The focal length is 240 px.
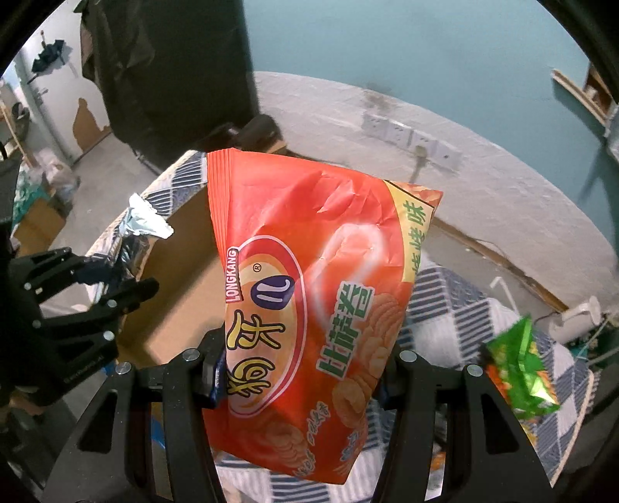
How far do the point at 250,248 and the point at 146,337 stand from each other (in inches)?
12.80

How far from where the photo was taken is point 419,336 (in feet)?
0.883

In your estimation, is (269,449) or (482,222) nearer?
(269,449)

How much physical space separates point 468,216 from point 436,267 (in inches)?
22.35

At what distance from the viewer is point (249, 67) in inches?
29.75

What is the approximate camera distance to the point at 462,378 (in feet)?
0.205

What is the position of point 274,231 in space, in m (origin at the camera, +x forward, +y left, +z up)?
(0.077, 0.008, 0.006)

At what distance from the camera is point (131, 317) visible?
0.878ft

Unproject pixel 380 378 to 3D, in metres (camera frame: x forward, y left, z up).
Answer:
(0.076, -0.030, -0.047)

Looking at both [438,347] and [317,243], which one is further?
[438,347]

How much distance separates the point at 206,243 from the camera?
0.358 metres

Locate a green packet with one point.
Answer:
(520, 371)

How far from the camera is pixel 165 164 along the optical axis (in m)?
0.791

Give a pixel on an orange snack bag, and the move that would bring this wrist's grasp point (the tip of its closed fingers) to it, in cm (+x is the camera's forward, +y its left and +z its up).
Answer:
(317, 294), offset (-5.4, -0.5, 2.3)

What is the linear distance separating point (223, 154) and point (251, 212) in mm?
31

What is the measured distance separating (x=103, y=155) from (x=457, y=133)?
2362 mm

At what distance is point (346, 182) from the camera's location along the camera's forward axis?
0.079m

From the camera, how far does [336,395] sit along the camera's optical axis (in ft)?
0.244

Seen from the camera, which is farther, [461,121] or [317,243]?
[461,121]
